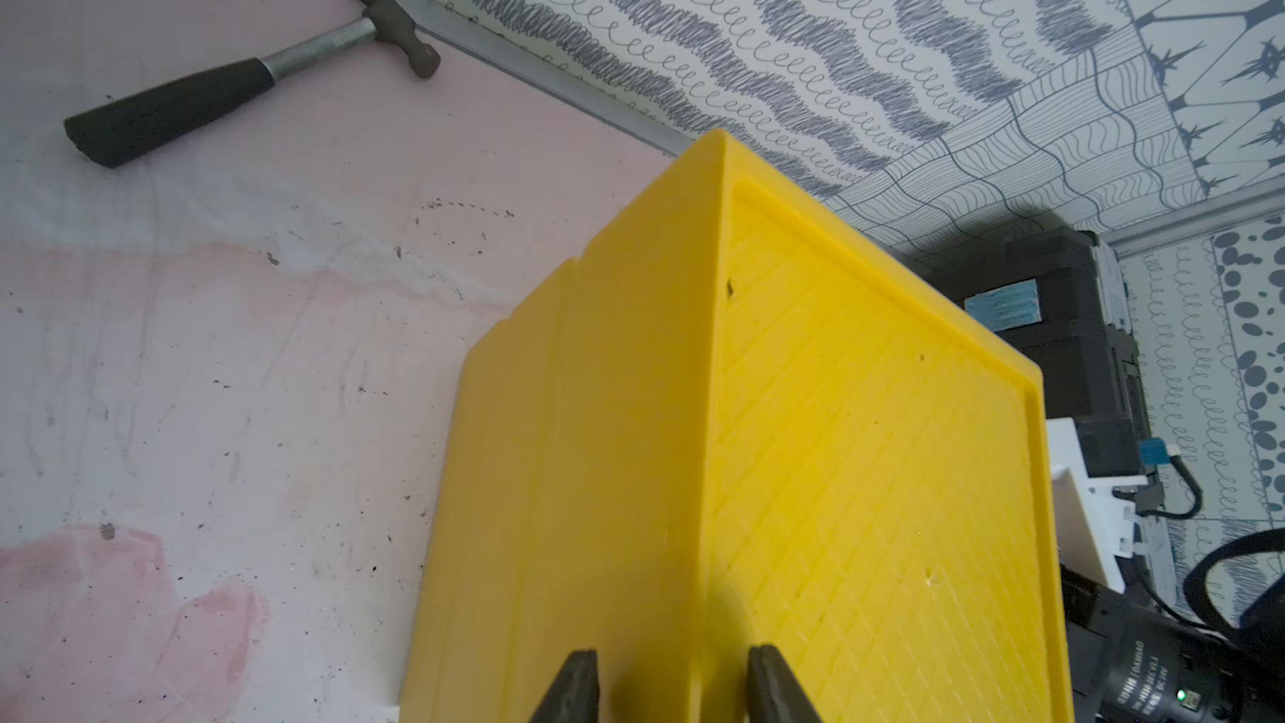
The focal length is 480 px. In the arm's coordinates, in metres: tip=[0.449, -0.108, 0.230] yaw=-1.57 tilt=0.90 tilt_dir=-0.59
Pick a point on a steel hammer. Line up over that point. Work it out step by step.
Steel hammer: pixel (115, 131)
Going straight down, the gripper lands at: (673, 677)
Offset right in the picture ~ -0.157 m
Offset up in the picture ~ 0.181 m
Picture right, in the arm's axes = (cos(yaw), sin(yaw)) = (cos(-1.57), sin(-1.57)) = (0.001, -1.000)
Picture up, in the arm's axes = (-sin(yaw), cos(yaw)) = (1.000, 0.001)
Move = offset right * picture right + offset up * picture up = -0.157 * (0.001, -1.000) + 0.181 * (1.000, 0.001) = (0.181, 0.157) m
Goal = tip + move = (0.449, -0.108) + (0.181, 0.157) = (0.630, 0.049) m
Distance to move = sqrt(0.181**2 + 0.157**2) = 0.240 m
Lined up before the move (within 0.02 m)? 0.240 >= 0.02, so no
